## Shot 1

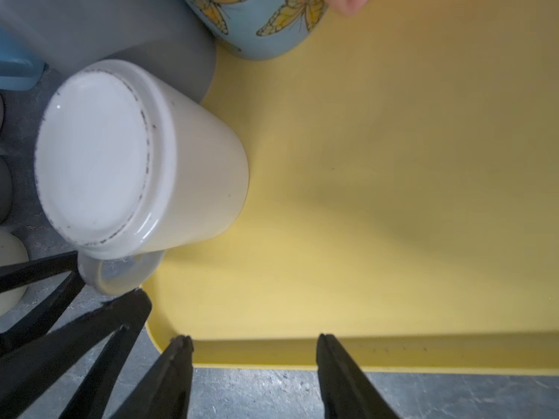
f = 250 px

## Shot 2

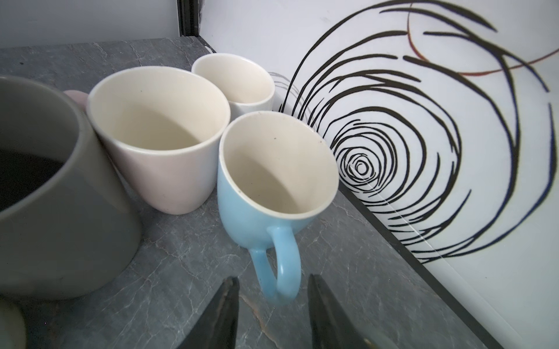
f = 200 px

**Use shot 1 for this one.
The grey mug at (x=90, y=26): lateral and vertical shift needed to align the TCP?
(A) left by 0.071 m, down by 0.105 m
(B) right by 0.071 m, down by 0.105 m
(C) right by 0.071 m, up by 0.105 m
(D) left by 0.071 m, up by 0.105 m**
D

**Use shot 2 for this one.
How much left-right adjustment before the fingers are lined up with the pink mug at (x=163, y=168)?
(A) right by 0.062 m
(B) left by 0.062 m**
B

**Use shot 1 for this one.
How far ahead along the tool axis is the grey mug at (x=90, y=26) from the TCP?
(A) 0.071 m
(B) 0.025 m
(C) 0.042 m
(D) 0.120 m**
A

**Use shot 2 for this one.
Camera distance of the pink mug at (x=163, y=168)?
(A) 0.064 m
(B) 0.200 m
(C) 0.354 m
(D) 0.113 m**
D

